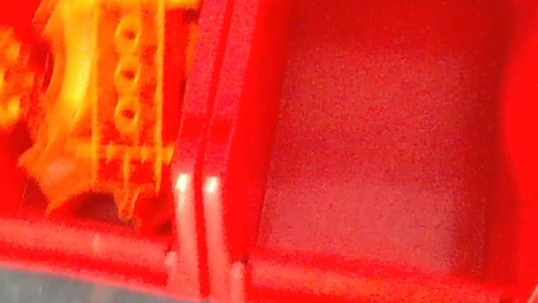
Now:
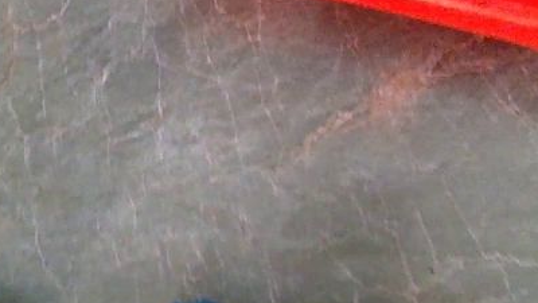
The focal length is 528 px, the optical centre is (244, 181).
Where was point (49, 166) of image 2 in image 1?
out of view
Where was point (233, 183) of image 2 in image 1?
out of view
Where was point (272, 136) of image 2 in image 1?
out of view
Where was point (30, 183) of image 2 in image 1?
out of view
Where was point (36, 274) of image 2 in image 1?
out of view
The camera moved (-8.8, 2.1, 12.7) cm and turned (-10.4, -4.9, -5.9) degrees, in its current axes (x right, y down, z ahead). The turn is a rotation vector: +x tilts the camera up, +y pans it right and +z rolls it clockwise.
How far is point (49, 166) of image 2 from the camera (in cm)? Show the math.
In image 1: out of view, so can't triangulate
Depth by eye: about 15.2 cm
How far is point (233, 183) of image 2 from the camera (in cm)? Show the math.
In image 1: out of view, so can't triangulate
Depth by eye: about 14.1 cm
